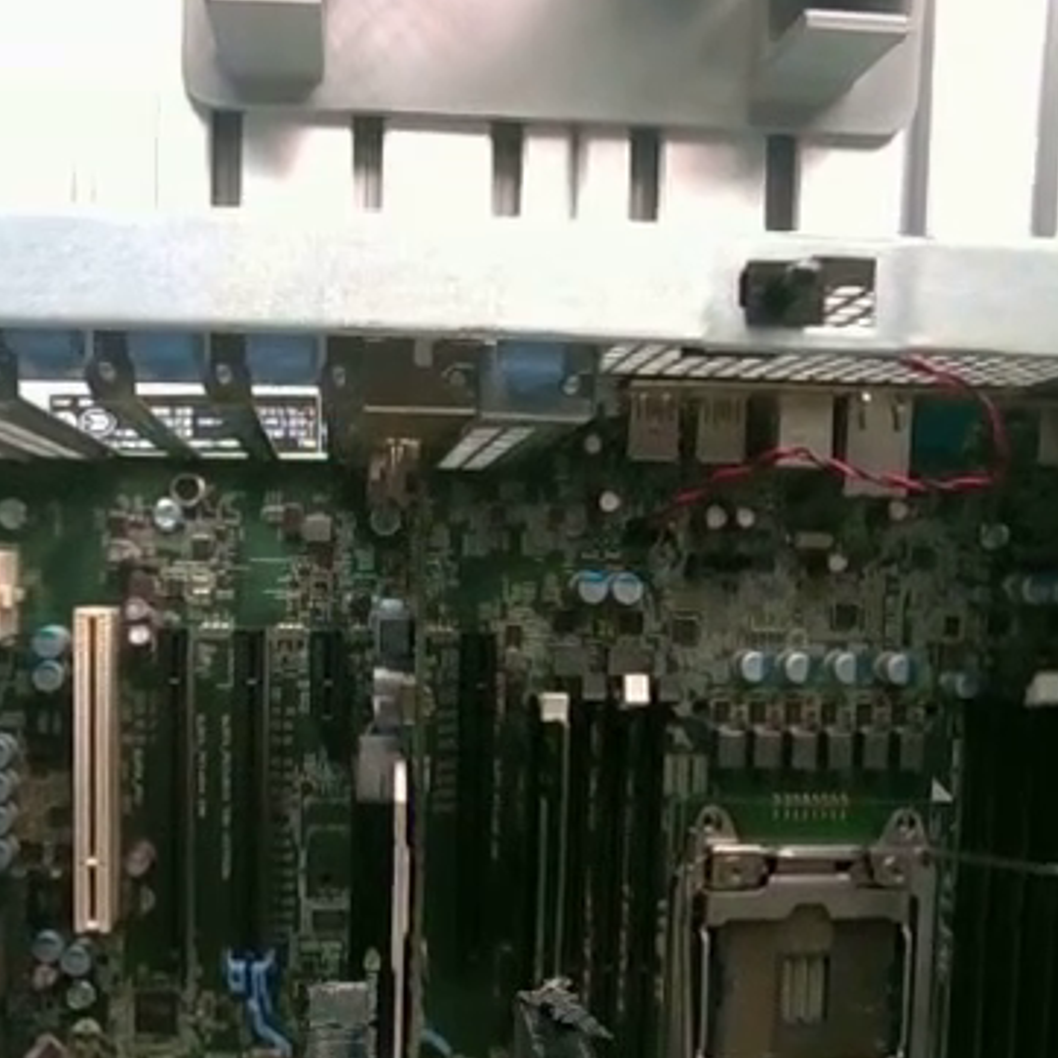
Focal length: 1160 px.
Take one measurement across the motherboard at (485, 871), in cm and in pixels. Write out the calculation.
Physical size: about 26.6 cm
Opposite edges: (6, 919), (957, 824)
Apparent size = sqrt((957 - 6)^2 + (919 - 824)^2) = 956 px
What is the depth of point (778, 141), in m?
0.33
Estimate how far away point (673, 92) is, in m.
0.32
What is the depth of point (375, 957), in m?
0.25
